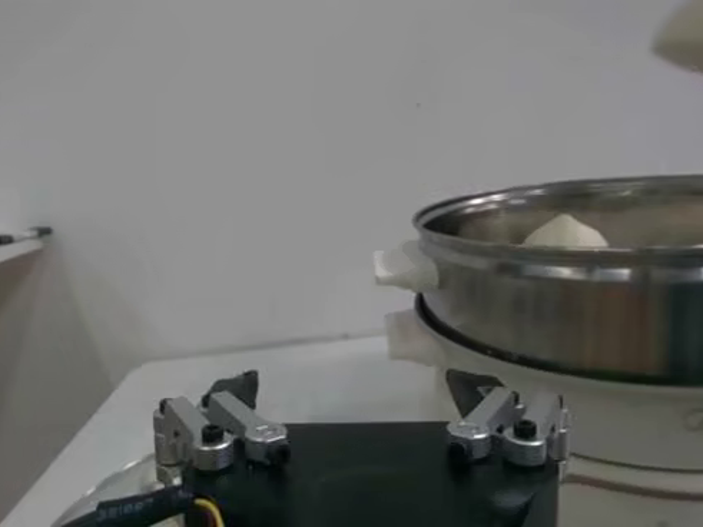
In camera coordinates, the steamer at <612, 310> has a depth of 0.245 m.
Judging by eye, the spot at pixel <420, 261> is 0.340 m from the camera.
Between the spot at pixel <122, 440> and the spot at pixel <508, 100>, the greater distance from the camera belongs to the spot at pixel <508, 100>.
Seen from the camera, the spot at pixel <696, 344> lies at a depth of 0.237 m.
In this image, the depth of the spot at pixel <212, 128> is roughly 0.640 m.
